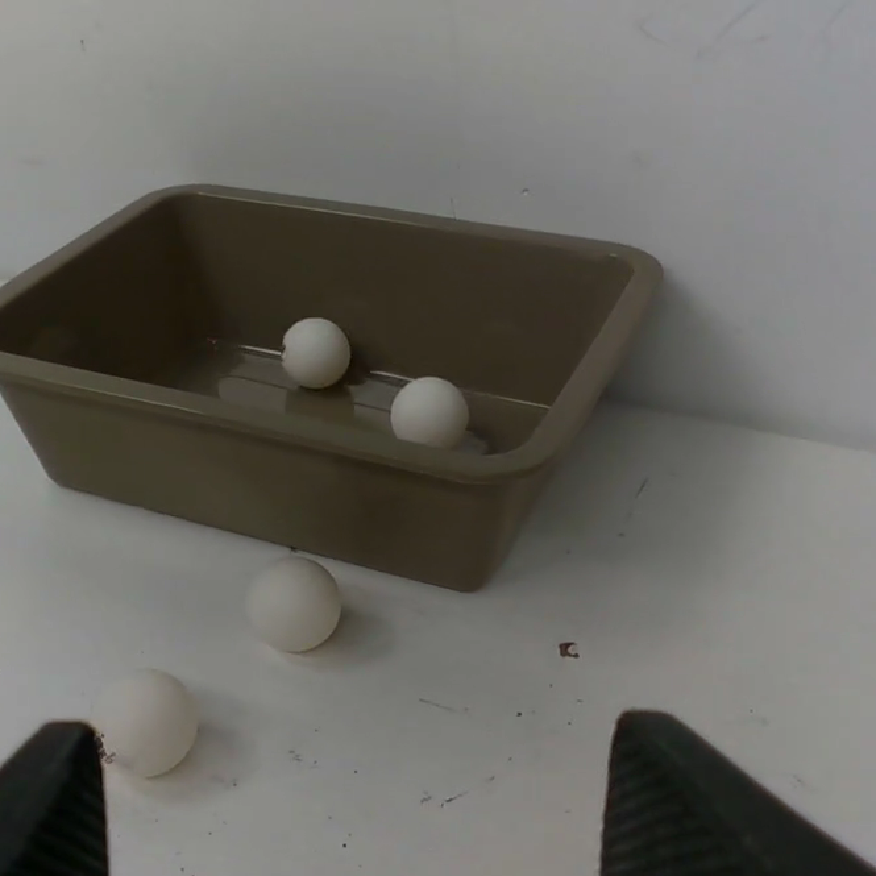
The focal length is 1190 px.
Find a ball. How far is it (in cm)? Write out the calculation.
Position in the image: (148, 709)
Edge pixels: (130, 674), (164, 772)
Size in pixels = sqrt((164 - 130)^2 + (772 - 674)^2) = 104 px
True size ≈ 3.9 cm
Depth = focal length * true size / size in pixels = 1190 * 3.9 / 104 = 44.6 cm
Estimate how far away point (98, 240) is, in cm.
66.6
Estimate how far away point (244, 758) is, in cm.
47.5
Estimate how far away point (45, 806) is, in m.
0.098
